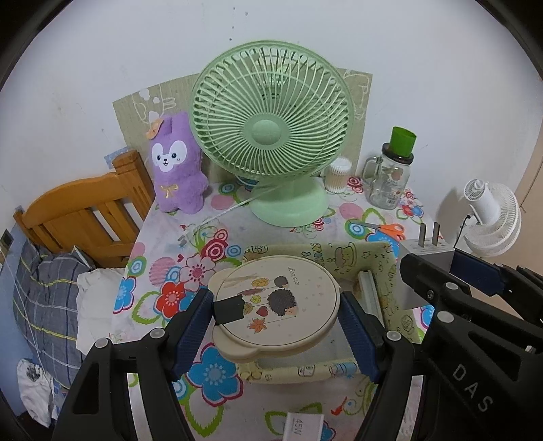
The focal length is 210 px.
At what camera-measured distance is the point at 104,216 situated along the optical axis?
51.8 cm

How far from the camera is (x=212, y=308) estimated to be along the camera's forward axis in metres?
0.111

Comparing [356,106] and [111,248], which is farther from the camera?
[111,248]

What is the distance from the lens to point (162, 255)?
14.73 inches

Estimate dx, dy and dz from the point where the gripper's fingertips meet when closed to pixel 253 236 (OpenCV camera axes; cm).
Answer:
(-3.9, -3.5, 26.6)

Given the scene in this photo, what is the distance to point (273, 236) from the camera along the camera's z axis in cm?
39.7

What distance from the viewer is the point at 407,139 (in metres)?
0.305

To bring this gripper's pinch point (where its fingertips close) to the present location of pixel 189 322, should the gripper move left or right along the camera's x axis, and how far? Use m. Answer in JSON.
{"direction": "left", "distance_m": 0.037}

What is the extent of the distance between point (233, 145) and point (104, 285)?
46.4 cm

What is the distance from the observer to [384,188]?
393mm

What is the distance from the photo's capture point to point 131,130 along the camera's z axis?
0.369m

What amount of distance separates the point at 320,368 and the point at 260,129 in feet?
0.854

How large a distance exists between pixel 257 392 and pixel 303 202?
0.352 meters

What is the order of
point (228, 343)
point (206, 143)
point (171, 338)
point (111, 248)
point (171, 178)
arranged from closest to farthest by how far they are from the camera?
1. point (171, 338)
2. point (228, 343)
3. point (206, 143)
4. point (171, 178)
5. point (111, 248)

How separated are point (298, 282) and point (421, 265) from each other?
74 mm

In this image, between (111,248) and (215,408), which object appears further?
(111,248)

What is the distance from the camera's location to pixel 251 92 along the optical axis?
18.6 centimetres

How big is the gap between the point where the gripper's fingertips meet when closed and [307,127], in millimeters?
186

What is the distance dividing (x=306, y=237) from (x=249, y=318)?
300 mm

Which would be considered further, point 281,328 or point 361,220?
point 361,220

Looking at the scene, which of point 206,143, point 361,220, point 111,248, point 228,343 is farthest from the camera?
point 111,248

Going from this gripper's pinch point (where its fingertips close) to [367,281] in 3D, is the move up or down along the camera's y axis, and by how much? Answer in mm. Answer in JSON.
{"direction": "down", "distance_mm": 28}

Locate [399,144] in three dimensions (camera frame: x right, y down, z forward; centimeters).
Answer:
(24.3, -17.9, 32.1)

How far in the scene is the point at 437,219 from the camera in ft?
2.270

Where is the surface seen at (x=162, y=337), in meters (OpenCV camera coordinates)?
(-0.045, 0.040, 0.068)

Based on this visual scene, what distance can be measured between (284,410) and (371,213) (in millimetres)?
414

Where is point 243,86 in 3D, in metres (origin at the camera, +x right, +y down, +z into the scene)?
(-0.033, -0.163, 0.180)
